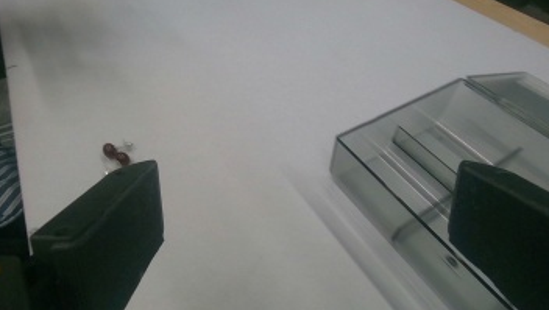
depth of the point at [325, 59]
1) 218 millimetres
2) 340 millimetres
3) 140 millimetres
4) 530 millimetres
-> 2) 340 millimetres
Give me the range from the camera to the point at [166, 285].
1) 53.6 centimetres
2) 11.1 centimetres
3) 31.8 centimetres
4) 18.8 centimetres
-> 4) 18.8 centimetres
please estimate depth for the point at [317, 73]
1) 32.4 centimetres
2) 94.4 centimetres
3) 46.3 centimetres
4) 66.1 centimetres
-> 1) 32.4 centimetres
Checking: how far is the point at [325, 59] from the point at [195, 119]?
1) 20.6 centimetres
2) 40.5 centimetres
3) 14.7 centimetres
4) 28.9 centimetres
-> 3) 14.7 centimetres
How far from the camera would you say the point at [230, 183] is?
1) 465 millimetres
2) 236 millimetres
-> 2) 236 millimetres
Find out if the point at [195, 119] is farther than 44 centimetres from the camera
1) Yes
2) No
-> 2) No
